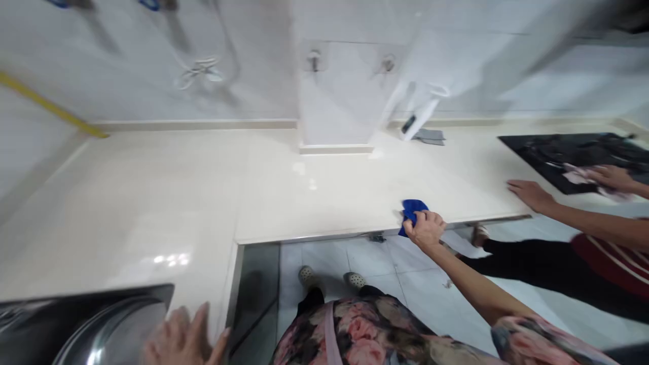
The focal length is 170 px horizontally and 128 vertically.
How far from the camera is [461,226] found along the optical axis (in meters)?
1.390

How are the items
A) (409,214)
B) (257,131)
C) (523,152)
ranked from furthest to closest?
(523,152)
(257,131)
(409,214)

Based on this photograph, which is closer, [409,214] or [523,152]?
[409,214]

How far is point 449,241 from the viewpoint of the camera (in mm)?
1356

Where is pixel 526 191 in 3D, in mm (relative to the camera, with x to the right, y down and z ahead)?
(748, 44, 627)

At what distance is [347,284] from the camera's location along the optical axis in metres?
1.041

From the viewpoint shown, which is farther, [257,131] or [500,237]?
[500,237]

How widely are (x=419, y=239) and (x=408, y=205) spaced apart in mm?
133

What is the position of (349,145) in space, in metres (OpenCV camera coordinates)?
(0.075, -0.187, 0.627)

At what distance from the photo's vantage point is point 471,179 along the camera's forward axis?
2.274 feet

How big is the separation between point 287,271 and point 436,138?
132.9cm

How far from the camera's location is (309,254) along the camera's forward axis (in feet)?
3.810

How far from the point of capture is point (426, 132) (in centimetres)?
76.9

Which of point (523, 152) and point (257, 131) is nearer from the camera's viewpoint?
point (257, 131)

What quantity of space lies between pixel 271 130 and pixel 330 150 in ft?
0.813

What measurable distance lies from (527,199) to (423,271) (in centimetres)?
95.5

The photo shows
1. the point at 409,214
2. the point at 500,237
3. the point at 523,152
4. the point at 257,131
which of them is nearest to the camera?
the point at 409,214

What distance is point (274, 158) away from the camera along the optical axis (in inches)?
25.85

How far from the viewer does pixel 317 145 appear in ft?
2.047

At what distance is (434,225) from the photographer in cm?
46.9

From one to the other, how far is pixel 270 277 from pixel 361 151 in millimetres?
1127

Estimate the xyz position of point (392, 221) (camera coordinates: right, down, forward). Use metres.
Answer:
(0.193, 0.157, 0.508)

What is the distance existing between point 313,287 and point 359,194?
0.892 m
